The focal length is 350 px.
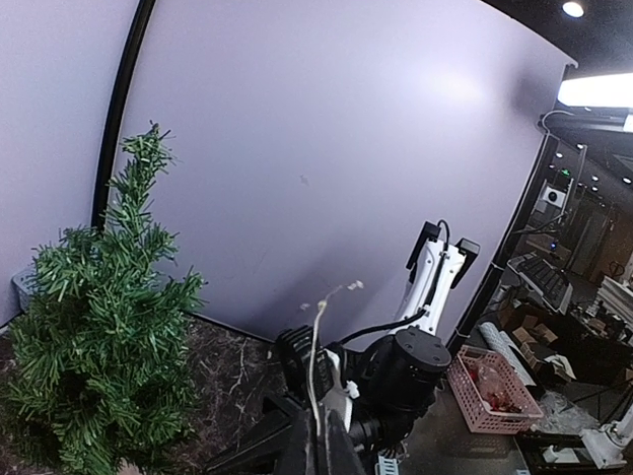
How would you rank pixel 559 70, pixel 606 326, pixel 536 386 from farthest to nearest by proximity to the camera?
1. pixel 606 326
2. pixel 536 386
3. pixel 559 70

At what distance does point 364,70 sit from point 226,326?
0.700 metres

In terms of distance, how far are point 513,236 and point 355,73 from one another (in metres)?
0.527

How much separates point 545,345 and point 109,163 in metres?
3.744

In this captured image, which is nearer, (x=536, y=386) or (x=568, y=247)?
(x=536, y=386)

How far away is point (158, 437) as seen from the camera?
0.220 meters

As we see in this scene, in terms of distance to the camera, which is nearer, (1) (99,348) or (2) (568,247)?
(1) (99,348)

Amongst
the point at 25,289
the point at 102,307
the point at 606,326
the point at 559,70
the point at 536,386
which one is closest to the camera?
the point at 102,307

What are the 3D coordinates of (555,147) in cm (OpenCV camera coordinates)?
(56.0, -21.0, 66.6)

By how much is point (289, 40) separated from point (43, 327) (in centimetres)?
69.8

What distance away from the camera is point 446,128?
70.5 cm

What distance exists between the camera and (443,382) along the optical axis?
0.870 metres

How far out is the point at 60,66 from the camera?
494 mm

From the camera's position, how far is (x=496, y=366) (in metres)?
0.882

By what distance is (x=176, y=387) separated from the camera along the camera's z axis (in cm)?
28.6

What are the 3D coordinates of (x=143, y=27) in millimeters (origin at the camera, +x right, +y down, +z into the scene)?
(-414, -506, 662)

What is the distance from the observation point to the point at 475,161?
0.723 meters

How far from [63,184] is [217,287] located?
46.7 cm

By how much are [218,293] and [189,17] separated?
0.692m

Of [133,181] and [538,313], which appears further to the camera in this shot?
[538,313]

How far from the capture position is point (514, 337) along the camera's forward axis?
297.1 centimetres

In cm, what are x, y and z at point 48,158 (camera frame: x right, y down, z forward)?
(-55.7, -16.5, 56.2)

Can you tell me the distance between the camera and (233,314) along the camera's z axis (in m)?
0.890
